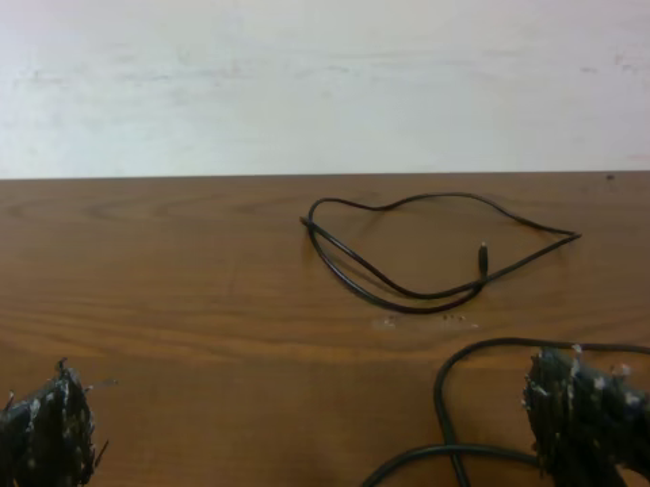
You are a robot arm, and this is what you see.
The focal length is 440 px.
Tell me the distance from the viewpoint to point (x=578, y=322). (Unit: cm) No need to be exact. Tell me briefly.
Point (x=578, y=322) lies at roughly 36 centimeters from the camera.
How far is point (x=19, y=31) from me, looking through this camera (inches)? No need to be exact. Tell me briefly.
Point (x=19, y=31) appears at a camera distance of 21 inches.
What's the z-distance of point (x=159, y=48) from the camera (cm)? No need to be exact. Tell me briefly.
The depth of point (x=159, y=48) is 53 centimeters.
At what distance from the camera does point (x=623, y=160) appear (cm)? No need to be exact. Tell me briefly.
Measured from the camera, point (x=623, y=160) is 58 centimeters away.
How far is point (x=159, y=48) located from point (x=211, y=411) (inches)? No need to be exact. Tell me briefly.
Point (x=159, y=48) and point (x=211, y=411) are 18 inches apart.
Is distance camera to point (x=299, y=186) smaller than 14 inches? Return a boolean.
False
